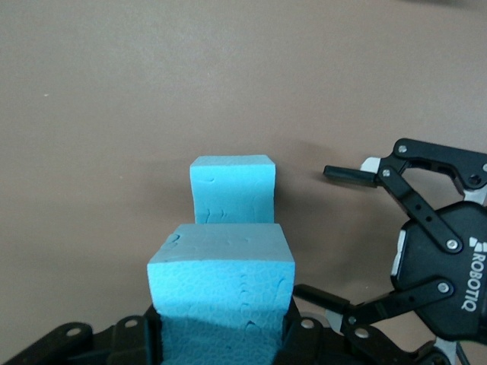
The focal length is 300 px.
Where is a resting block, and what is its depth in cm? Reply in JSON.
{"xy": [232, 186], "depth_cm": 20.2}
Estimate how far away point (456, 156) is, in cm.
18.5
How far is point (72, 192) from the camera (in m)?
0.255
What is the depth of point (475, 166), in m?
0.179
